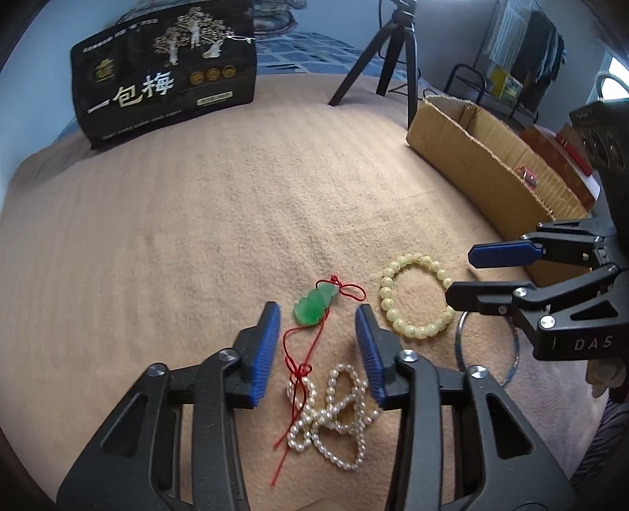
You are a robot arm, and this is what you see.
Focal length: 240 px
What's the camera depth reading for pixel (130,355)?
10.0 centimeters
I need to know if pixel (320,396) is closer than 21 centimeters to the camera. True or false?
true
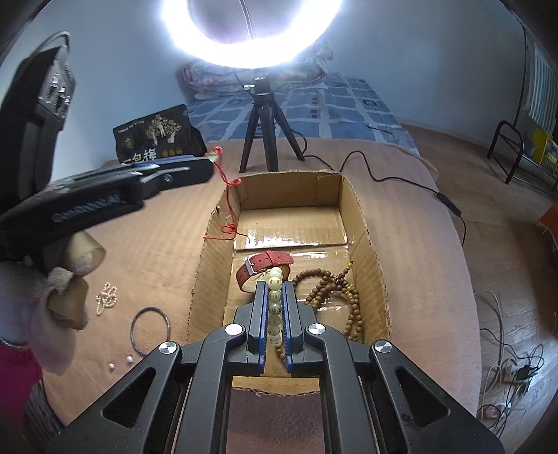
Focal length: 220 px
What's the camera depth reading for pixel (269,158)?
33.1 centimeters
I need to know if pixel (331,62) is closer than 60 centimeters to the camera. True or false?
false
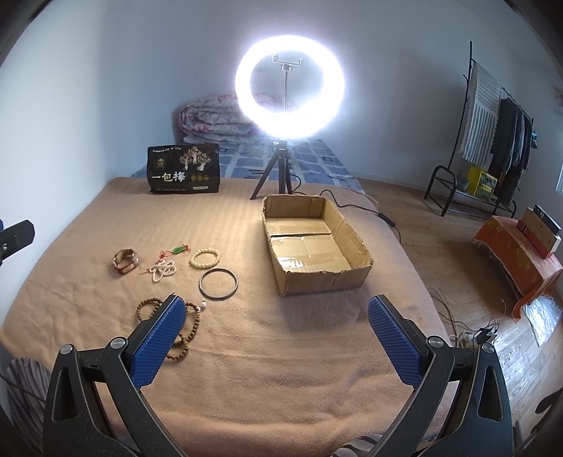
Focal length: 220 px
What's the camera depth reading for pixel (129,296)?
31.4 centimeters
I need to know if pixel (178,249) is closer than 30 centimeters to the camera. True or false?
false
